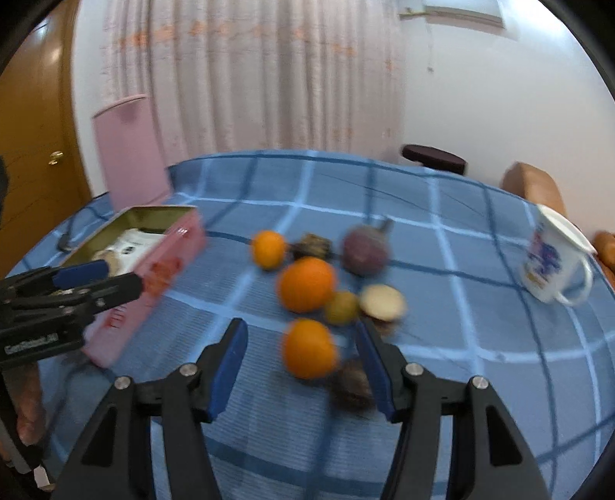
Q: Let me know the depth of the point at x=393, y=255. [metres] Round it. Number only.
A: 0.26
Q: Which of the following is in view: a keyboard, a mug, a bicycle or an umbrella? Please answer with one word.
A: Mug
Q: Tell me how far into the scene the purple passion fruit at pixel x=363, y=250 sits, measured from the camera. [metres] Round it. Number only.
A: 0.21
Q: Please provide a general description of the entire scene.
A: A group of assorted fruits, some of them orange and others dark or greenish, rests on a table covered with a blue checked cloth. A pink box with its lid open stands on the left, and a white mug with a blue design stands on the right. Black gripper fingers are visible in the foreground, while light curtains, a wooden door and a pale wall form the background.
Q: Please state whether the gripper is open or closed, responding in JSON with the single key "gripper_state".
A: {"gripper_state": "open"}
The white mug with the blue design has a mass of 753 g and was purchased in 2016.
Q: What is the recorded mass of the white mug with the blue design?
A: The recorded mass of the mug is 753 g.
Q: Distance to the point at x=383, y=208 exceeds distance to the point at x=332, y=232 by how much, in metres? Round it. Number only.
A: 0.05
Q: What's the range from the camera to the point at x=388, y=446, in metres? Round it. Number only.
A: 0.10
